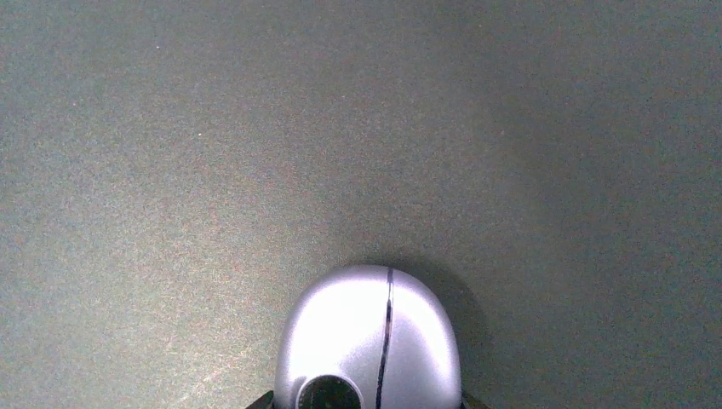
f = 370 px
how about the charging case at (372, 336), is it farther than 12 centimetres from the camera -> No.
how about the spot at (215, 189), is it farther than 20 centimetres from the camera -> No.
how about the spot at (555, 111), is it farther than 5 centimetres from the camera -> Yes.
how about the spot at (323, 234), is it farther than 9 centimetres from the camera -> Yes.
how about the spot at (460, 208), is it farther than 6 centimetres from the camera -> Yes.
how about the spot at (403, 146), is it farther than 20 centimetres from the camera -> No.
